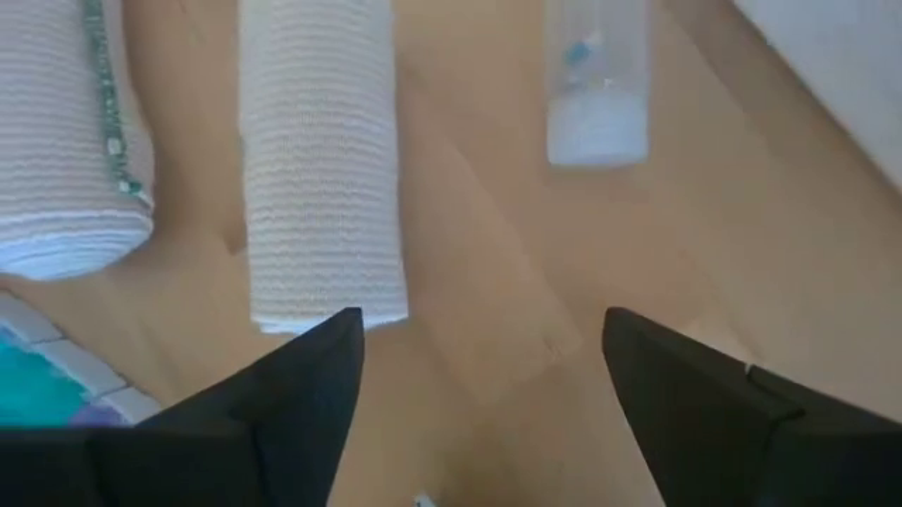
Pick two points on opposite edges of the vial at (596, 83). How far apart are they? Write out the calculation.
Real size ≈ 3.5 cm
Edge pixels: (547, 83), (650, 83)
Size in the image = 650 − 547 = 103 px
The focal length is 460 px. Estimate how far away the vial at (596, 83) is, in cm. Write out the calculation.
Distance = focal length × real size / size in the image = 460 × 3.5 / 103 = 15.6 cm
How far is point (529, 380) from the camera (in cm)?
16.8
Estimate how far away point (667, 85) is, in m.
0.17
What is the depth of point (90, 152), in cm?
14.3
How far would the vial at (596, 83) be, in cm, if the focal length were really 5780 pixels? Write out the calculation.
Distance = focal length × real size / size in the image = 5780 × 3.5 / 103 = 196.4 cm
